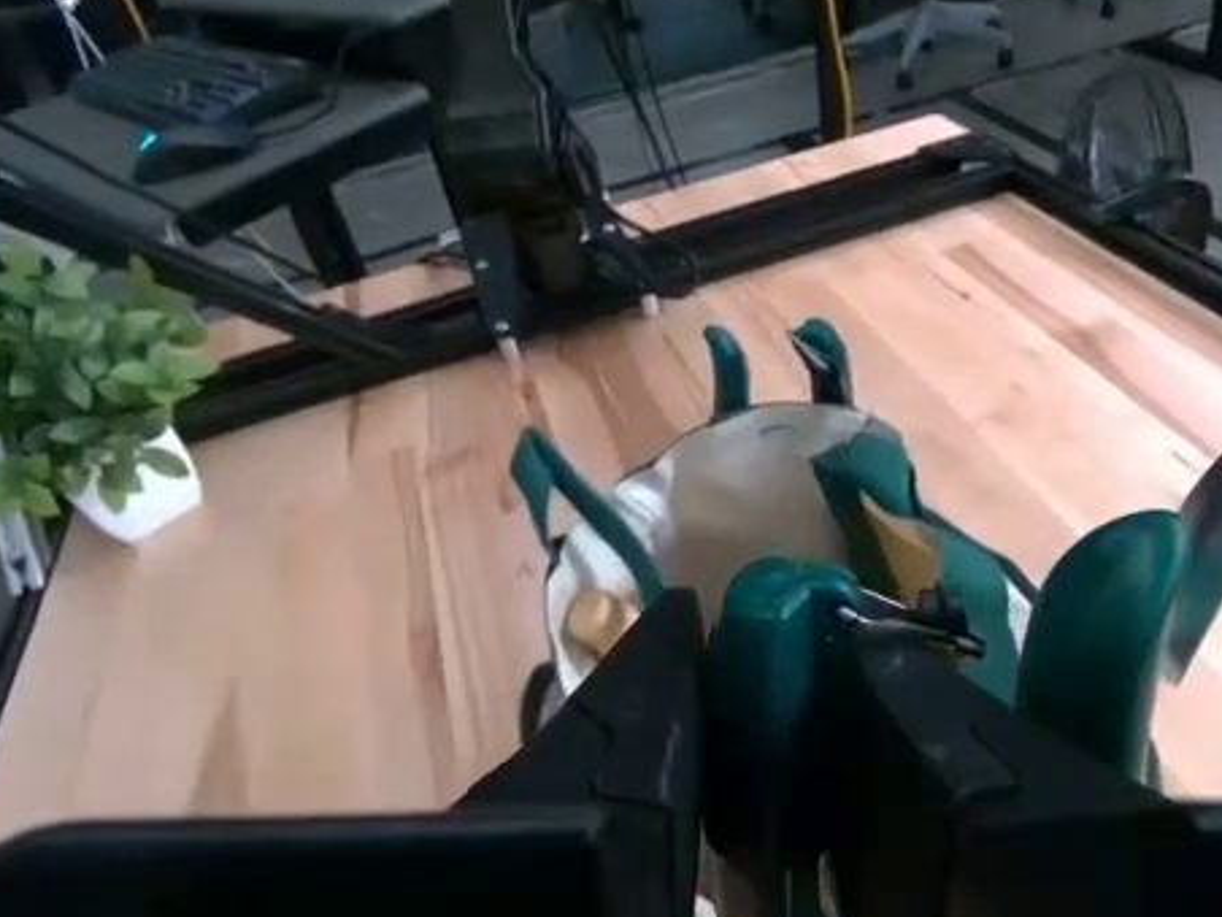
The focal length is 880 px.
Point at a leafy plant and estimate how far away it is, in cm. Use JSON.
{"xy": [71, 361], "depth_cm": 45.7}
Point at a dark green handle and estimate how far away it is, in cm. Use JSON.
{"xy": [544, 474], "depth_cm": 27.2}
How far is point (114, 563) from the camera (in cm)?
52.2
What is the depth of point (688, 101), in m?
3.54
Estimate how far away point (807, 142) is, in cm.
303.1
